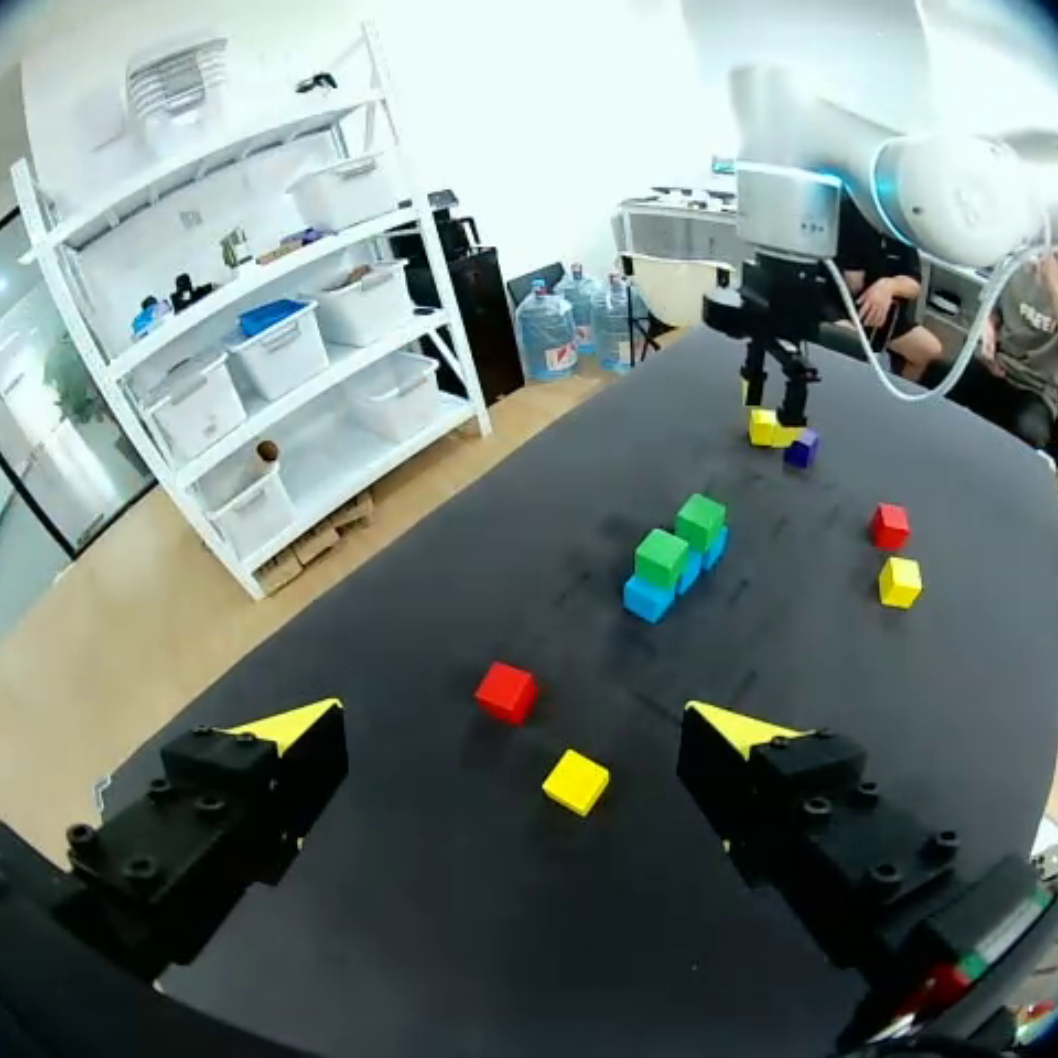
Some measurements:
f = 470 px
Q: What would you say the width of the small red cube at x=505, y=693 is?
A: The real width of the small red cube at x=505, y=693 is roughly 3.8 cm.
Q: Is the green cube at x=662, y=552 or is the yellow cube at x=574, y=783 the farther one from the camera?
A: Of the green cube at x=662, y=552 and the yellow cube at x=574, y=783, the camera is farther from the green cube.
